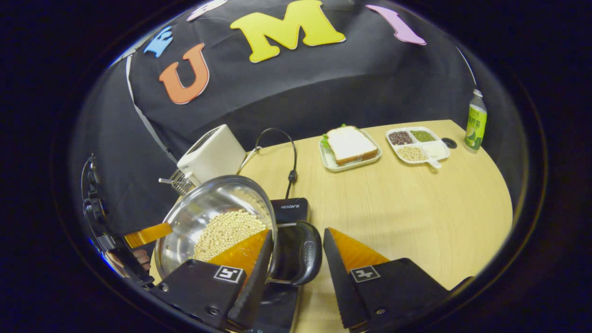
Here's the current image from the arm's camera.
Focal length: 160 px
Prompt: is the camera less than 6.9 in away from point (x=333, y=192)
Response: no

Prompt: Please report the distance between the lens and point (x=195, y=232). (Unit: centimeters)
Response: Looks like 22.0 cm.

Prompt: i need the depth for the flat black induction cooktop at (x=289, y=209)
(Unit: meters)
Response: Depth: 0.250 m.

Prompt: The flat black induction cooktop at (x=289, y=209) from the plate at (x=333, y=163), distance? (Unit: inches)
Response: Around 7.3 in, point to point.

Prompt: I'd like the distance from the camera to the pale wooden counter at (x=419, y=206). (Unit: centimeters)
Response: It's 20.7 cm away.

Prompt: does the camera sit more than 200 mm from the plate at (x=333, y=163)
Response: yes

